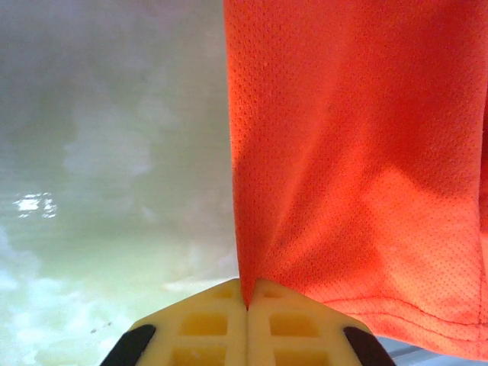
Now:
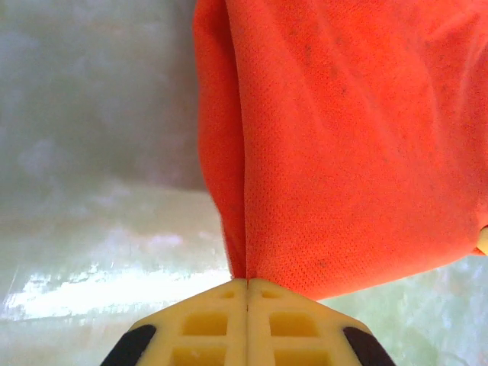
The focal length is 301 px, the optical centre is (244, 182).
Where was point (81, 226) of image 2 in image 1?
out of view
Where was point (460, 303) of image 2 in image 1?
out of view
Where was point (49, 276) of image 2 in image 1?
out of view
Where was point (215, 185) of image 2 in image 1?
moved
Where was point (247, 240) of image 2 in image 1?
moved
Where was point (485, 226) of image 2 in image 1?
out of view
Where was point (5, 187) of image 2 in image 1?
out of view
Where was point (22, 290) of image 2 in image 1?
out of view
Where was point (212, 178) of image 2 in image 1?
moved
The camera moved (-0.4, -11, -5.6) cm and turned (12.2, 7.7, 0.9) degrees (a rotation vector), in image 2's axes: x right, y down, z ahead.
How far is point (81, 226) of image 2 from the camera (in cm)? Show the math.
Same point in image 1: out of view, so can't triangulate
Estimated depth ≈ 12.5 cm
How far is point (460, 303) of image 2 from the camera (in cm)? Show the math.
Same point in image 1: out of view, so can't triangulate
Estimated depth ≈ 30.4 cm
